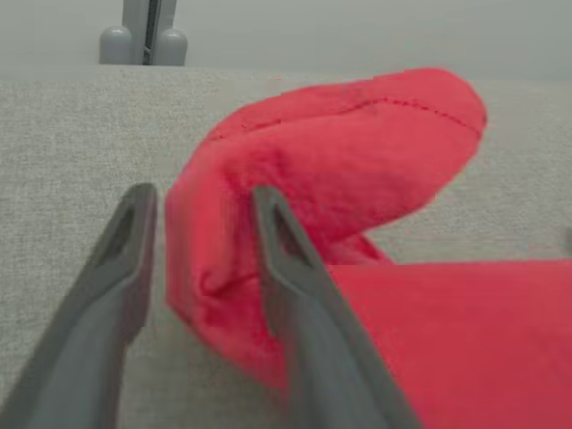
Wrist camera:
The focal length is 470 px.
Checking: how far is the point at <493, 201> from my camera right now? 26.2 centimeters
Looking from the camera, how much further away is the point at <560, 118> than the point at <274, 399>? 23.2 centimeters
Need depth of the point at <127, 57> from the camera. 56.3 centimeters
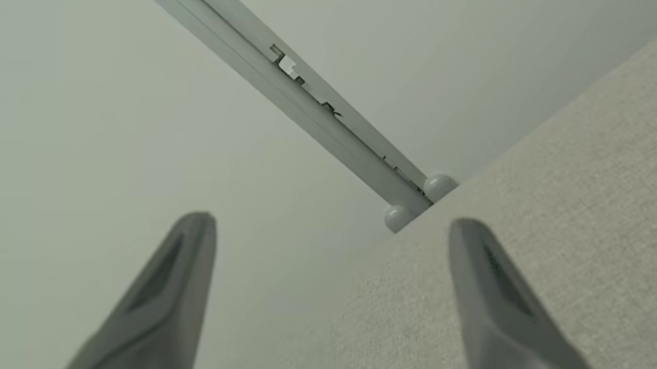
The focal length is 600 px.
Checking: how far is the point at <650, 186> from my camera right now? 27.6 centimeters
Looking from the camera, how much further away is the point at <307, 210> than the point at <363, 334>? 42.1 centimeters
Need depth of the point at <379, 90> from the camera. 71.0 centimeters
